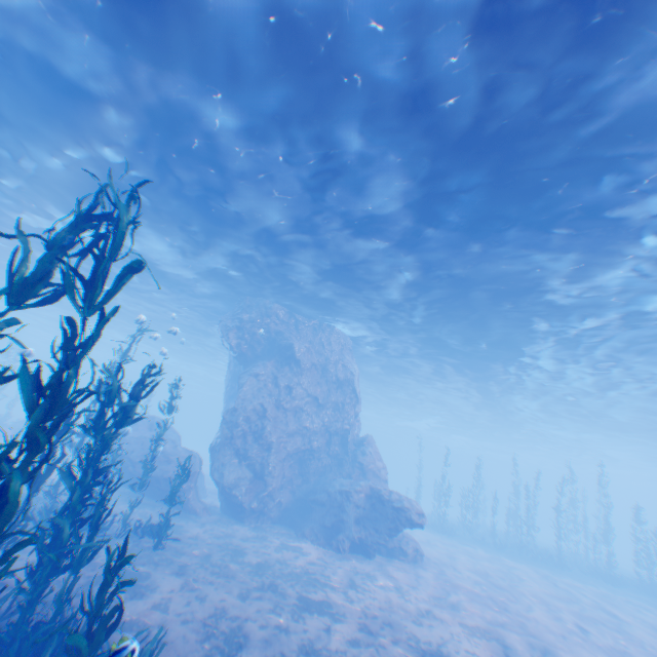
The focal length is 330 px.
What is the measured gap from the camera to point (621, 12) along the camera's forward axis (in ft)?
20.1

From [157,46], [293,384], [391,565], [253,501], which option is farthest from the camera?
[293,384]

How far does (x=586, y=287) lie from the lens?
13.7 metres

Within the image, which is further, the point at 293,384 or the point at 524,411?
the point at 524,411

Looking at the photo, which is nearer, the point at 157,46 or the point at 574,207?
the point at 157,46

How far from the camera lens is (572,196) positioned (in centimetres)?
991

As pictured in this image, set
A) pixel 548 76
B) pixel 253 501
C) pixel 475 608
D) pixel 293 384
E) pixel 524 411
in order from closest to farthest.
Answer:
pixel 548 76, pixel 475 608, pixel 253 501, pixel 293 384, pixel 524 411

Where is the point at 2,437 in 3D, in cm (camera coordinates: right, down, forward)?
(-2380, 798, 2398)

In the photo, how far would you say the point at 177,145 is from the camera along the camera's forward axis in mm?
11477

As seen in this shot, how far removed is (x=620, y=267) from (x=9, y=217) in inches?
1213

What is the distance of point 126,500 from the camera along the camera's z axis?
15.5m

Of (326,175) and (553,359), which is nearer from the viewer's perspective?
(326,175)

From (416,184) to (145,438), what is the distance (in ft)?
61.7

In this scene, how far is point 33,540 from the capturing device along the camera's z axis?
4.43m

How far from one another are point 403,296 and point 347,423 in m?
9.02

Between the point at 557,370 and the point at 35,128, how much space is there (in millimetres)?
30197

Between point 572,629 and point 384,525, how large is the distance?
7.67 metres

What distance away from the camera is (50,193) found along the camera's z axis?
16.1 meters

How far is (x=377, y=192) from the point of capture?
11438mm

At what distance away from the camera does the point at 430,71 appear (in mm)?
7695

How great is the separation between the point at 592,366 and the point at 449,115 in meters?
19.8

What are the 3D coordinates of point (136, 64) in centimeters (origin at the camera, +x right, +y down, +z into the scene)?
(-534, -733, 911)

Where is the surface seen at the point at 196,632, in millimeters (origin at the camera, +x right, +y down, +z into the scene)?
(-2954, 6815, 7355)
